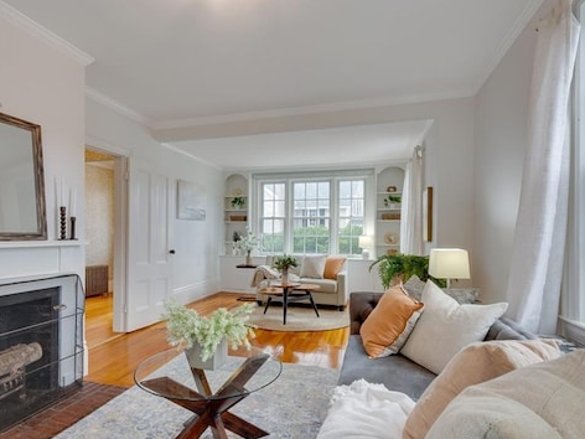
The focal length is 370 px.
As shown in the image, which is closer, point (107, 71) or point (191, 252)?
point (107, 71)

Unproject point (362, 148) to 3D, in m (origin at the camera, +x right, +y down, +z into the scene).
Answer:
(1.06, -1.10, 5.74)

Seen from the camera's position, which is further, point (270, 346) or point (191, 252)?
point (191, 252)

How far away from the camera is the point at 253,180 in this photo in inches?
294

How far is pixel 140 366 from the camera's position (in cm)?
190

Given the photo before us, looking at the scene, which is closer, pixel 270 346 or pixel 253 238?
pixel 270 346

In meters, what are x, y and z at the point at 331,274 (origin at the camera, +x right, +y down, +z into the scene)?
(0.62, 0.91, 6.07)

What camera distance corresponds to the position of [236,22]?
97.0 inches

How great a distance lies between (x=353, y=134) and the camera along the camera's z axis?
4.92 meters

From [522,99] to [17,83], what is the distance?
3337 mm

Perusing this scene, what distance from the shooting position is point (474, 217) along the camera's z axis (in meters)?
3.59

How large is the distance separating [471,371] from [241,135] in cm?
376

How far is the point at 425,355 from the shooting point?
207 cm

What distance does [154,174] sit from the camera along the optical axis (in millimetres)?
4699

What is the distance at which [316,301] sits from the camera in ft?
18.8

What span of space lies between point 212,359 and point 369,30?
238 centimetres

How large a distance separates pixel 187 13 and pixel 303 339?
3.31 meters

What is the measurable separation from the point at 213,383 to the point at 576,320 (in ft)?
5.92

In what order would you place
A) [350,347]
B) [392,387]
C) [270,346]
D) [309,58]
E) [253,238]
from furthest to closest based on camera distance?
[253,238], [270,346], [309,58], [350,347], [392,387]

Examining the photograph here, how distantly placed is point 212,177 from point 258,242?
1574mm

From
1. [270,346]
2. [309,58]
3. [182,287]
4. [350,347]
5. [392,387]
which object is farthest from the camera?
[182,287]

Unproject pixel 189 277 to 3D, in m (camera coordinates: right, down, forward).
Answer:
(-1.75, 0.97, 6.01)

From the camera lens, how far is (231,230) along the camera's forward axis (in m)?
7.50
